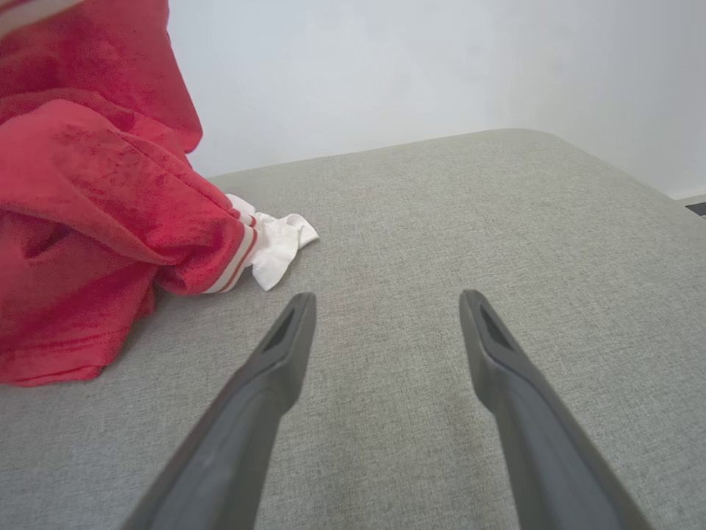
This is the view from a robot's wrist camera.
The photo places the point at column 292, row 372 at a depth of 9 centimeters.
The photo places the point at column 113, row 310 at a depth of 22 centimeters.
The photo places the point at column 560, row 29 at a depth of 54 centimeters.
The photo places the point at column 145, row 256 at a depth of 20 centimeters.
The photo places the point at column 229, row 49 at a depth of 55 centimeters.
